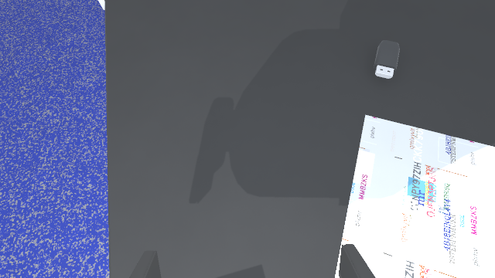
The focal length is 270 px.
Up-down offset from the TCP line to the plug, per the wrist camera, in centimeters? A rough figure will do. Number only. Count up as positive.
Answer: 9
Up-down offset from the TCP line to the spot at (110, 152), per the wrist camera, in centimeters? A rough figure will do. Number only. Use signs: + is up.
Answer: 2
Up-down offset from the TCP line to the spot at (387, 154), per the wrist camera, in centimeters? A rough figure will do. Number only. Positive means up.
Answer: 3
